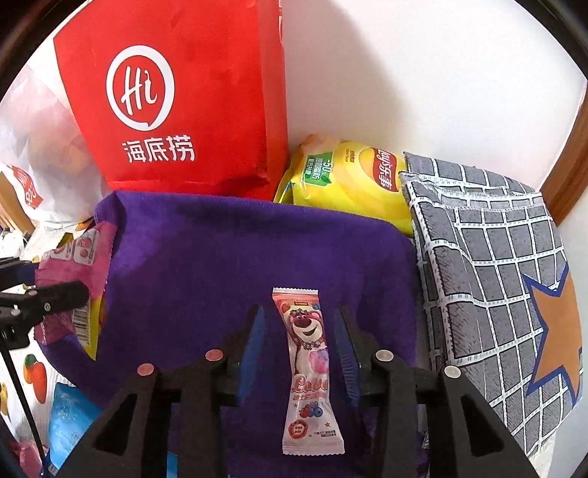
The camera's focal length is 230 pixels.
Q: Determine the distance from point (318, 321) to the yellow chip bag @ (355, 184). Report lengths in cm.
A: Approximately 13.4 centimetres
Q: Give a pixel on a red bag, and its distance along the optical axis in cm.
A: (181, 109), 14.6 centimetres
